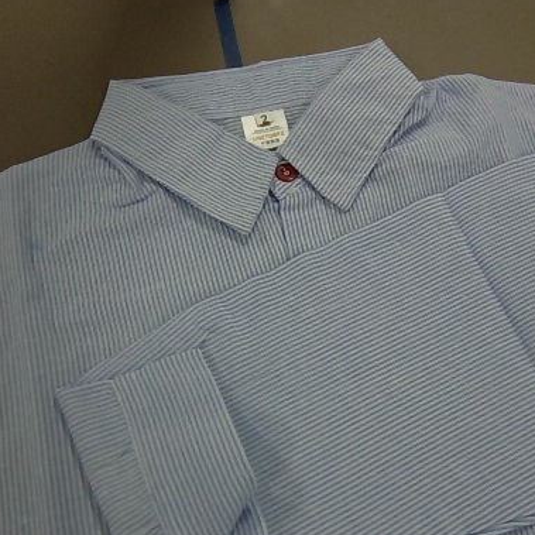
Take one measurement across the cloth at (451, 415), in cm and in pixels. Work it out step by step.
Real size ≈ 16.9 cm
Edges: (370, 226), (501, 532)
Apparent size = √((501 − 370)² + (532 − 226)²) = 333 px
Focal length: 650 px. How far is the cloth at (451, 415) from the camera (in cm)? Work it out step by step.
Distance = focal length × real size ÷ apparent size = 650 × 16.9 ÷ 333 = 33.0 cm
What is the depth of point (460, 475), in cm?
30.9
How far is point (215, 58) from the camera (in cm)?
40.1
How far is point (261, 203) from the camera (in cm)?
35.6
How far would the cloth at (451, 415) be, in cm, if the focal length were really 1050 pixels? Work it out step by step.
Distance = focal length × real size ÷ apparent size = 1050 × 16.9 ÷ 333 = 53.3 cm
